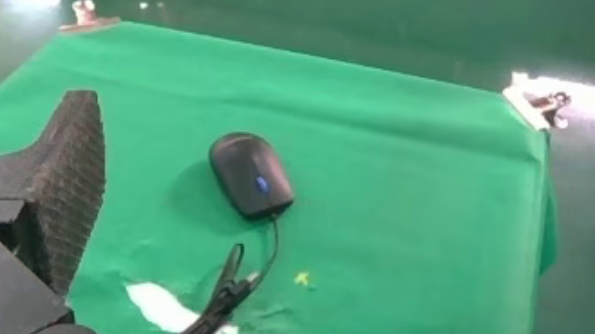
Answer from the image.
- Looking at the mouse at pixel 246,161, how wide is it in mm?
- Something like 57 millimeters.
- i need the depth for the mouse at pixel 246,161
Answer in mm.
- Its depth is about 741 millimeters.
